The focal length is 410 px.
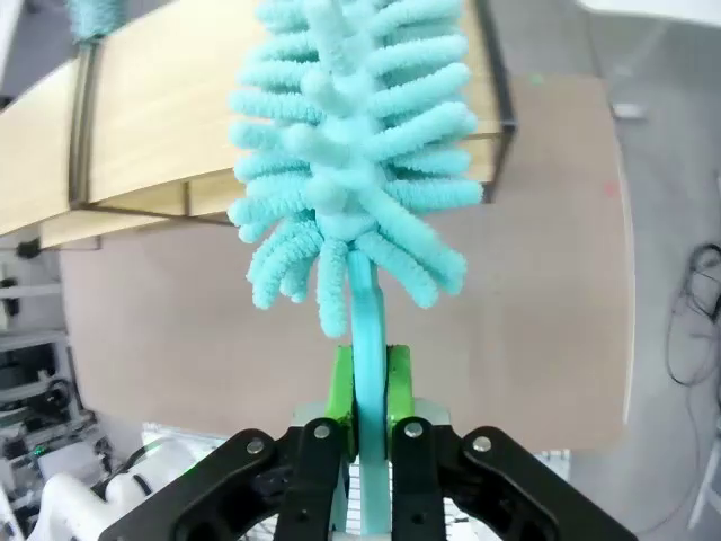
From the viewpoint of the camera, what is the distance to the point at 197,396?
0.732m

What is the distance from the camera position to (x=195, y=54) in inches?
12.21

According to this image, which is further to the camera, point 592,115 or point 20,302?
point 20,302

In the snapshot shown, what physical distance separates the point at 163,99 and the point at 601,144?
59.3 centimetres

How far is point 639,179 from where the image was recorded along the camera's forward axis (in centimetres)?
123.3

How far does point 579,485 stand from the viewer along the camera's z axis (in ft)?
4.425

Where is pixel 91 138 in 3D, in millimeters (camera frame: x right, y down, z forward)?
(-282, -147, 345)

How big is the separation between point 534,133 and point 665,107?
121.4cm

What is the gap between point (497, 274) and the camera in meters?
0.581

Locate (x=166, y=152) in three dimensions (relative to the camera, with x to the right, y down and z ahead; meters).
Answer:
(-0.172, -0.111, 0.322)

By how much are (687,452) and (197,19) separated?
6.733 feet

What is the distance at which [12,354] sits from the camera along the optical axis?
6.293 ft

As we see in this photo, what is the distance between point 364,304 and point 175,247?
713 mm

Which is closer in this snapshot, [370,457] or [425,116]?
[425,116]

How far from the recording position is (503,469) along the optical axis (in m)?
0.084

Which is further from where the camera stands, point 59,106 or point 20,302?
point 20,302

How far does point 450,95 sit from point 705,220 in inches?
67.81

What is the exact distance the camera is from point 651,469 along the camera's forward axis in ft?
4.100

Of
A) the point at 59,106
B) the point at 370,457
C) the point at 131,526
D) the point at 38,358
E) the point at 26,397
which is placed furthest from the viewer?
the point at 38,358

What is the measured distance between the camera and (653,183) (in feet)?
3.991

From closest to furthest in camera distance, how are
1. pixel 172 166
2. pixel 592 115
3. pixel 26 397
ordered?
pixel 172 166, pixel 592 115, pixel 26 397

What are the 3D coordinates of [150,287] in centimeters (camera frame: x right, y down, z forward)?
(-42.3, 2.2, 74.8)
